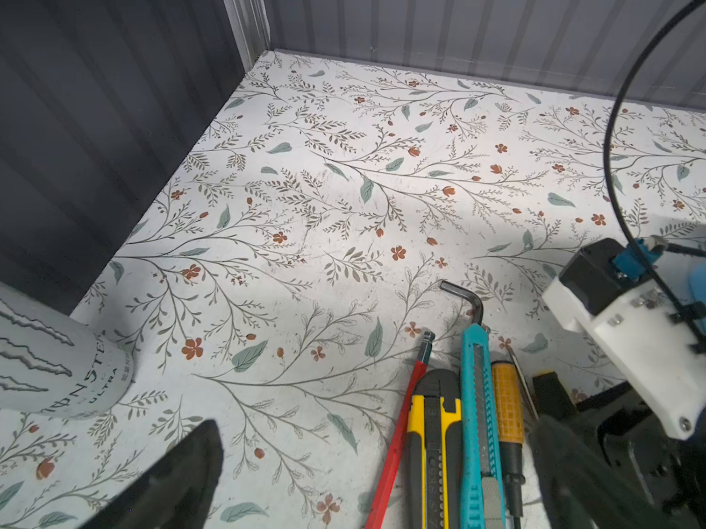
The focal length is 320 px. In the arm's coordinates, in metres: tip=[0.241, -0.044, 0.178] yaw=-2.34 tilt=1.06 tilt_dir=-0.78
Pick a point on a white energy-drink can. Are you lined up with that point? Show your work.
White energy-drink can: at (19, 356)
Going straight down, the gripper lands at: (368, 469)
Error right in the image ≈ -0.195 m
Error up in the image ≈ 0.048 m
Image right, in the arm's axes = (cos(yaw), sin(yaw)) = (cos(-2.34), sin(-2.34)) = (-0.696, -0.718)
Image up, in the arm's axes = (-sin(yaw), cos(yaw)) = (0.718, -0.696)
Move = error right × image right + error up × image up = -0.195 × (-0.696, -0.718) + 0.048 × (0.718, -0.696) = (0.170, 0.107) m
Goal = tip + move = (0.241, -0.044) + (0.170, 0.107) = (0.411, 0.063) m
Length of the move = √(0.170² + 0.107²) = 0.201 m
Lined up (within 0.02 m)? 0.201 ≥ 0.02, so no
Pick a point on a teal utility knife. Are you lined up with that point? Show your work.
Teal utility knife: at (477, 414)
Going straight down, the gripper lands at: (368, 469)
Error right in the image ≈ 0.083 m
Error up in the image ≈ 0.032 m
Image right, in the arm's axes = (cos(yaw), sin(yaw)) = (cos(-2.34), sin(-2.34)) = (-0.696, -0.718)
Image up, in the arm's axes = (-sin(yaw), cos(yaw)) = (0.718, -0.696)
Move = error right × image right + error up × image up = 0.083 × (-0.696, -0.718) + 0.032 × (0.718, -0.696) = (-0.035, -0.082) m
Goal = tip + move = (0.241, -0.044) + (-0.035, -0.082) = (0.206, -0.126) m
Length of the move = √((-0.035)² + (-0.082)²) = 0.089 m
Lined up (within 0.02 m)? 0.089 ≥ 0.02, so no
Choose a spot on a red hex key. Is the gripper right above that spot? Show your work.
Red hex key: at (400, 428)
Going straight down, the gripper lands at: (368, 469)
Error right in the image ≈ 0.024 m
Error up in the image ≈ 0.024 m
Image right, in the arm's axes = (cos(yaw), sin(yaw)) = (cos(-2.34), sin(-2.34)) = (-0.696, -0.718)
Image up, in the arm's axes = (-sin(yaw), cos(yaw)) = (0.718, -0.696)
Move = error right × image right + error up × image up = 0.024 × (-0.696, -0.718) + 0.024 × (0.718, -0.696) = (0.001, -0.034) m
Goal = tip + move = (0.241, -0.044) + (0.001, -0.034) = (0.242, -0.078) m
Length of the move = √(0.001² + (-0.034)²) = 0.034 m
Lined up (within 0.02 m)? 0.034 ≥ 0.02, so no
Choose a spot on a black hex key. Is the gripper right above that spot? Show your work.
Black hex key: at (465, 297)
Going straight down, the gripper lands at: (368, 469)
Error right in the image ≈ 0.093 m
Error up in the image ≈ 0.130 m
Image right, in the arm's axes = (cos(yaw), sin(yaw)) = (cos(-2.34), sin(-2.34)) = (-0.696, -0.718)
Image up, in the arm's axes = (-sin(yaw), cos(yaw)) = (0.718, -0.696)
Move = error right × image right + error up × image up = 0.093 × (-0.696, -0.718) + 0.130 × (0.718, -0.696) = (0.029, -0.157) m
Goal = tip + move = (0.241, -0.044) + (0.029, -0.157) = (0.270, -0.201) m
Length of the move = √(0.029² + (-0.157)²) = 0.160 m
Lined up (within 0.02 m)? 0.160 ≥ 0.02, so no
